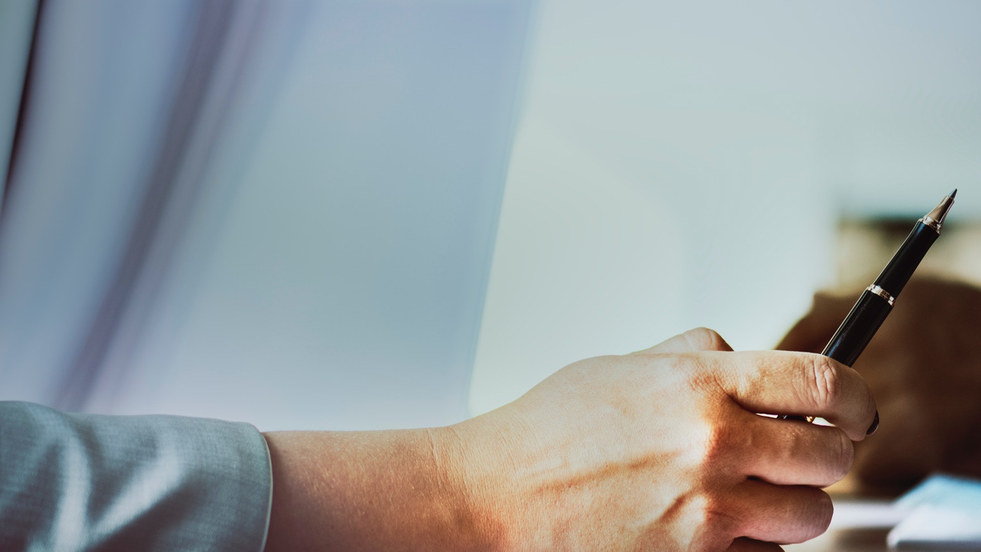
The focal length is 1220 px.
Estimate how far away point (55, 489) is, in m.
0.329
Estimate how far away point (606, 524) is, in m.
0.368
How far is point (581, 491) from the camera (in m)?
0.370
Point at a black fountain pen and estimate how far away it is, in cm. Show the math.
Location: (886, 292)
Edge pixels: (805, 418), (953, 189)
Apparent size = √((953 - 805)² + (418 - 189)²) = 273 px
Real size ≈ 8.9 cm
Distance = focal length · real size / apparent size = 1220 · 8.9 / 273 = 39.8 cm
